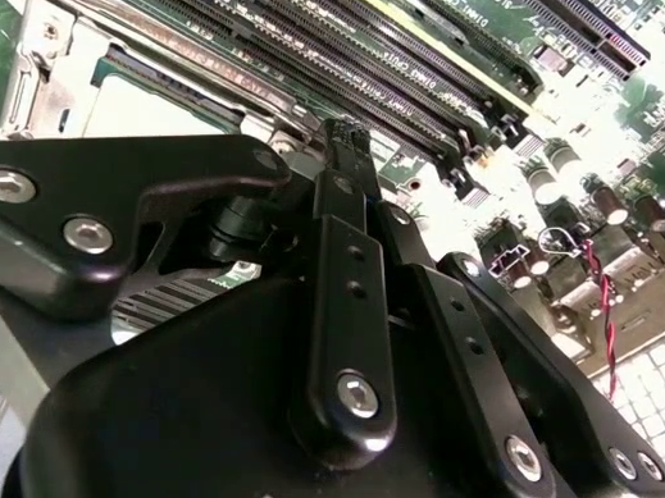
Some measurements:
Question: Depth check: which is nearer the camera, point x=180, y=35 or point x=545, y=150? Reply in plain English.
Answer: Depth-wise, of point x=180, y=35 and point x=545, y=150, the nearer is point x=180, y=35.

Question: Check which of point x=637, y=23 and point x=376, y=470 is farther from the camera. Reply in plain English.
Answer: Between point x=637, y=23 and point x=376, y=470, the object deeper in the scene is point x=637, y=23.

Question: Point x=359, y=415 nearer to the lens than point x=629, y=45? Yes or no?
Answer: Yes.

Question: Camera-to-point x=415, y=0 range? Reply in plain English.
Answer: The distance from the camera to point x=415, y=0 is 12.9cm.

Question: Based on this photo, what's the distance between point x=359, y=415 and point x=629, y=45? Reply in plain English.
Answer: Point x=359, y=415 and point x=629, y=45 sit about 11.9cm from each other.

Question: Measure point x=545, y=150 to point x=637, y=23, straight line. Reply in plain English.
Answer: The Euclidean distance from point x=545, y=150 to point x=637, y=23 measures 4.0cm.

